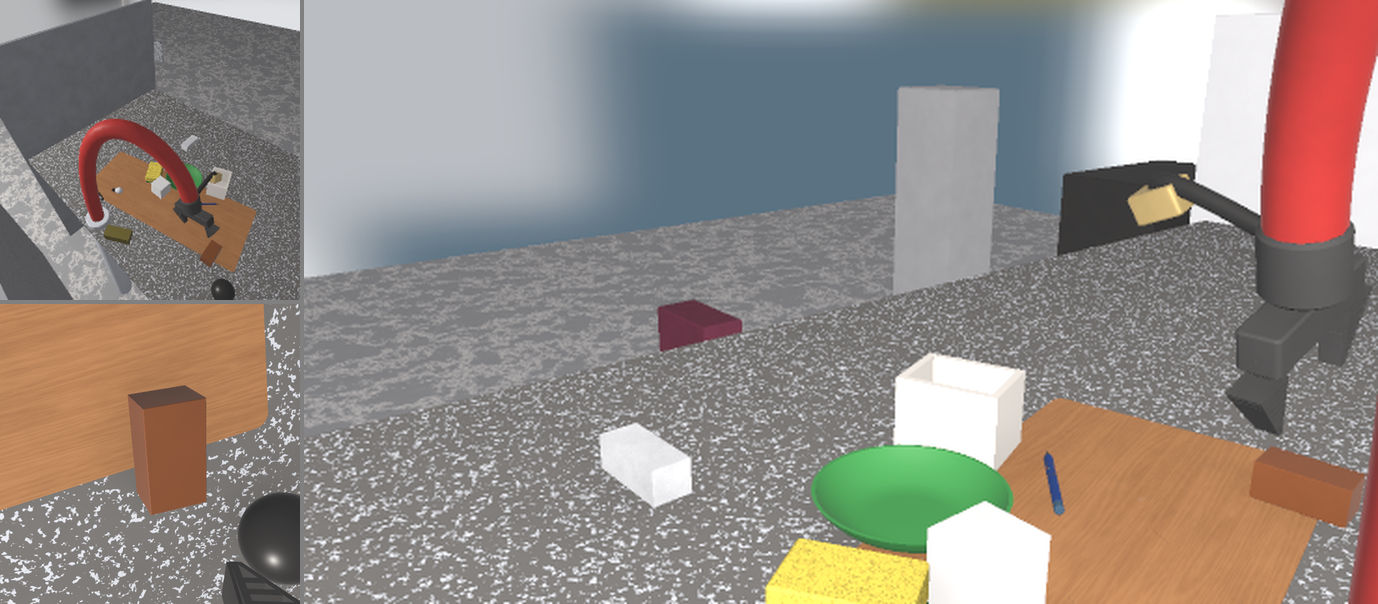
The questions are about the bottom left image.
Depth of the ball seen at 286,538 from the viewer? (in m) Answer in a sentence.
In camera coordinates, the ball seen at 286,538 has a depth of 0.257 metres.

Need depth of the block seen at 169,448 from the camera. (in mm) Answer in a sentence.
The range from the camera to the block seen at 169,448 is 227 millimetres.

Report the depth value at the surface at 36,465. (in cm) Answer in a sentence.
From the lens, the surface at 36,465 is about 23.9 centimetres away.

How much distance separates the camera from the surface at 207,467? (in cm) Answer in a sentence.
The surface at 207,467 sits 28.4 centimetres from the camera.

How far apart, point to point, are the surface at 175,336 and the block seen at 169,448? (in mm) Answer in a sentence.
The 3D distance between the surface at 175,336 and the block seen at 169,448 comes to 68 millimetres.

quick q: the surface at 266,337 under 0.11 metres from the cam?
No

